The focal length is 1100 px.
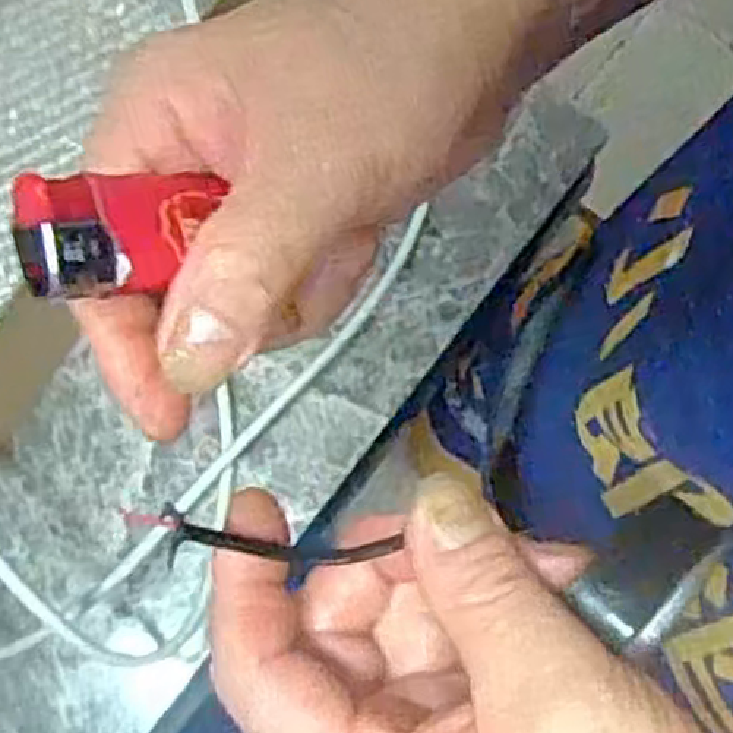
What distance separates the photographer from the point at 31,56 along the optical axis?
0.632m

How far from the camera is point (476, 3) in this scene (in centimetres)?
25.8

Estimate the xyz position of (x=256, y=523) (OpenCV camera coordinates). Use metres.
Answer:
(-0.025, 0.036, 0.251)

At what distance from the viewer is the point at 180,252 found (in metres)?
0.239

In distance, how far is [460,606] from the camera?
0.235m

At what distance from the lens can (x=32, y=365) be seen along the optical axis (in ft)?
1.956

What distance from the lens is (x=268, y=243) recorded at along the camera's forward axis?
0.232m

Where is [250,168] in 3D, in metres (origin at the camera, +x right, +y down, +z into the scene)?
(-0.024, -0.041, 0.236)

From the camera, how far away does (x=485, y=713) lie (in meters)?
0.222

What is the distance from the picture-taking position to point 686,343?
30.4 cm

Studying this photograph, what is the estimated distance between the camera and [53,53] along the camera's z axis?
0.631 meters

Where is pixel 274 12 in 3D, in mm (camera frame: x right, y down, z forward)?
(-19, -76, 243)
